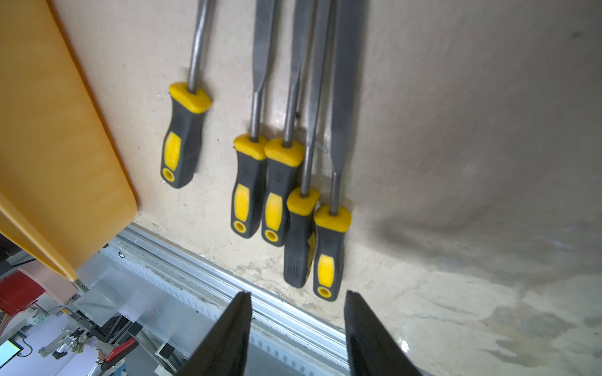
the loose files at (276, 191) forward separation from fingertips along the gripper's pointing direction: 1.0 inches
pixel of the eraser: not found
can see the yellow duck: false
